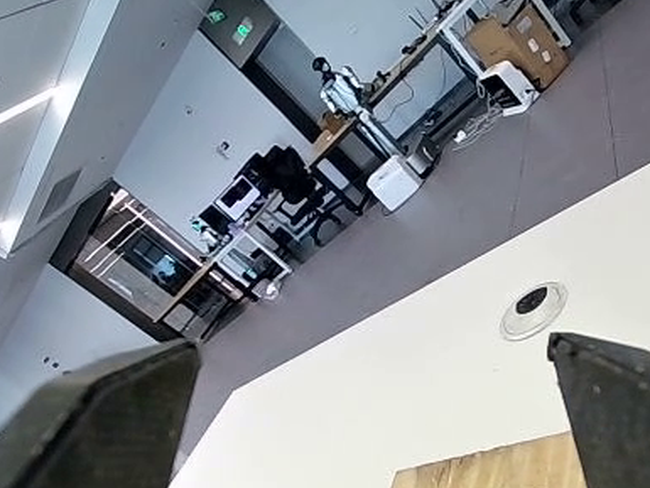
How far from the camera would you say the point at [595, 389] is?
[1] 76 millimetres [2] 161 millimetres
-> 1
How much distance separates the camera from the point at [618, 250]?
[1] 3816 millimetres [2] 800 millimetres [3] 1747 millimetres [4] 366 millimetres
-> 4
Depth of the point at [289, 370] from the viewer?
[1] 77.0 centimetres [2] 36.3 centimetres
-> 1
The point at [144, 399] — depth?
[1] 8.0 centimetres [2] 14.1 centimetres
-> 1
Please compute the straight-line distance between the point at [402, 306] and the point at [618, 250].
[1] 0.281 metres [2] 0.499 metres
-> 1
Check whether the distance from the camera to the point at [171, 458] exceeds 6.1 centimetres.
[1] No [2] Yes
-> 2
